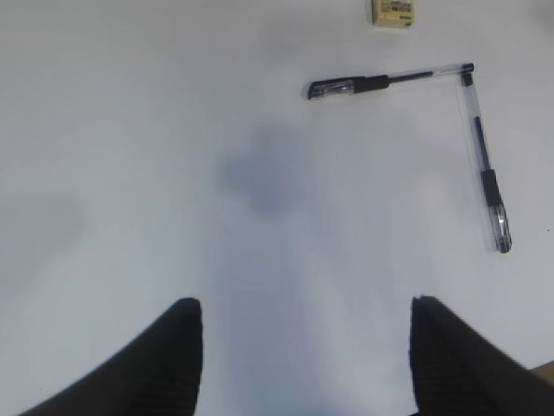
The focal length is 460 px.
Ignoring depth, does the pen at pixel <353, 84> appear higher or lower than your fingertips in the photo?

Higher.

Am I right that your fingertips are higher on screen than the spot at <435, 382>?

Yes.

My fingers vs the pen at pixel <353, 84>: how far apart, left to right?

Right: 3.8 centimetres.

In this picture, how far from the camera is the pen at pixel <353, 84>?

35.5 centimetres.

